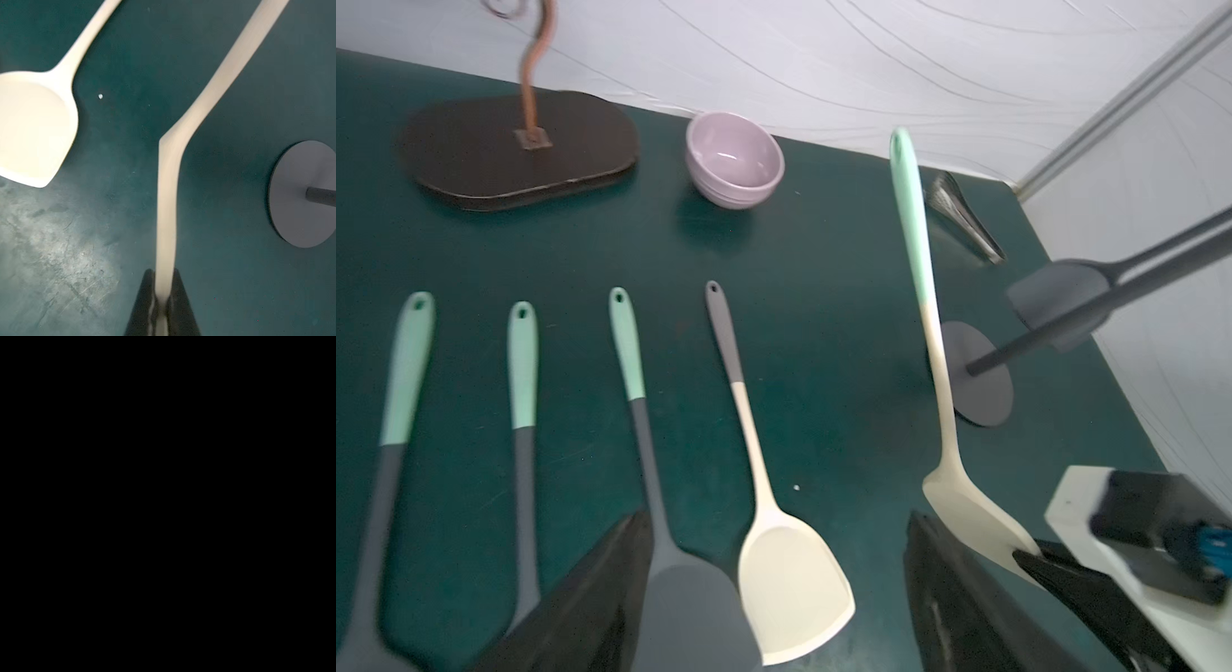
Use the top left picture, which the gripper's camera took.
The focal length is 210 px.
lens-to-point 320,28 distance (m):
0.318
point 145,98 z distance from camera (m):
0.242
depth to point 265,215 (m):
0.303
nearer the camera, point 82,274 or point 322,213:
point 82,274
